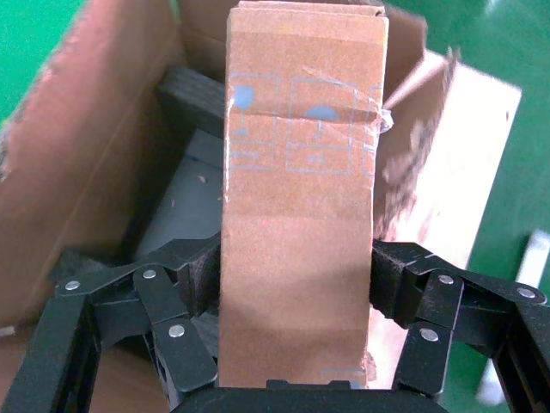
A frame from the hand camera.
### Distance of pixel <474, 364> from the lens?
Its depth is about 454mm.

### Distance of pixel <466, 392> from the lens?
Its depth is about 450mm.

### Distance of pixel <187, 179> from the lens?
Its depth is about 567mm.

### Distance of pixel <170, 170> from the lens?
Its depth is about 556mm.

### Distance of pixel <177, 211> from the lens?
Its depth is about 562mm.

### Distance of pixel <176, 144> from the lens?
Its depth is about 543mm.

